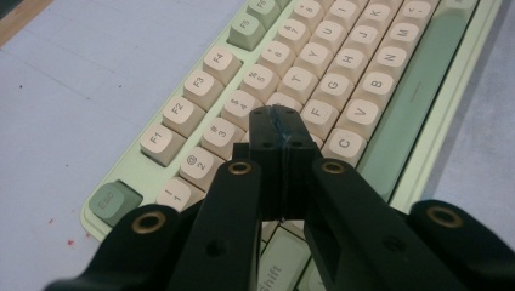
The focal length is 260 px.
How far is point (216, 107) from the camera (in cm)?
14.7
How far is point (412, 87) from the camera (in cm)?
13.0
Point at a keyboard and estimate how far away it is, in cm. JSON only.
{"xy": [366, 63], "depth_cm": 14.5}
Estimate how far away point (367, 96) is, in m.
0.13
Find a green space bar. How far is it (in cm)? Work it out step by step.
Position in the image: (392, 142)
Opposite edges: (394, 93), (429, 109)
Size in pixels = √((429 − 394)² + (109 − 93)²) = 38 px
Actual size ≈ 1.8 cm
Distance = focal length × actual size ÷ size in pixels = 260 × 1.8 ÷ 38 = 12.3 cm
